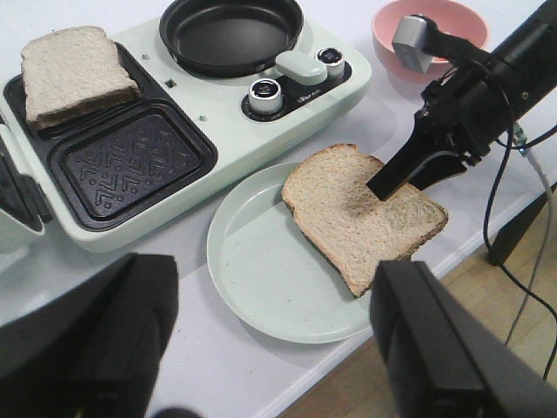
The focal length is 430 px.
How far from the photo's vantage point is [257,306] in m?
0.37

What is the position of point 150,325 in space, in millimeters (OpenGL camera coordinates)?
(-27, -28, -89)

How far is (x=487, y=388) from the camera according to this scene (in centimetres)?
6.9

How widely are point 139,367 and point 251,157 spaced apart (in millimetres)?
335

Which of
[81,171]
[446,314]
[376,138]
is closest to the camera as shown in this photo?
[446,314]

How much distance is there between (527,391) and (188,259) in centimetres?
35.8

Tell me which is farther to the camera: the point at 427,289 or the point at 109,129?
the point at 109,129

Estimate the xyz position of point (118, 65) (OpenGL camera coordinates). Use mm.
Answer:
(-170, 131, -455)

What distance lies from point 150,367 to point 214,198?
13.77 inches

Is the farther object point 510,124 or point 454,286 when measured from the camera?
point 454,286

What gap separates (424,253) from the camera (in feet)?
1.33

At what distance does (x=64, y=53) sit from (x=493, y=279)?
1.23 meters

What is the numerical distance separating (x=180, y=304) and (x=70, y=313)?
1.012 ft

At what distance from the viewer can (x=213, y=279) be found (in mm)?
370

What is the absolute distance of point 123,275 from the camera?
9.8cm

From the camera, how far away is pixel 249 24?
0.53 meters

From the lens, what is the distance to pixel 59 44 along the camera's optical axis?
47.9 centimetres

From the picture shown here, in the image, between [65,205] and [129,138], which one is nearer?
[65,205]

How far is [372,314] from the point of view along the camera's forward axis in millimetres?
112

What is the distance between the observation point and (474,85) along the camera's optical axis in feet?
1.09

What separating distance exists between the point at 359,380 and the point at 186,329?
0.83 meters

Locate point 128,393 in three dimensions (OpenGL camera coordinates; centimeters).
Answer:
(-2.7, -3.6, -7.6)

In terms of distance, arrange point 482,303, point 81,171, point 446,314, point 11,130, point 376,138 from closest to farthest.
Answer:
1. point 446,314
2. point 81,171
3. point 11,130
4. point 376,138
5. point 482,303
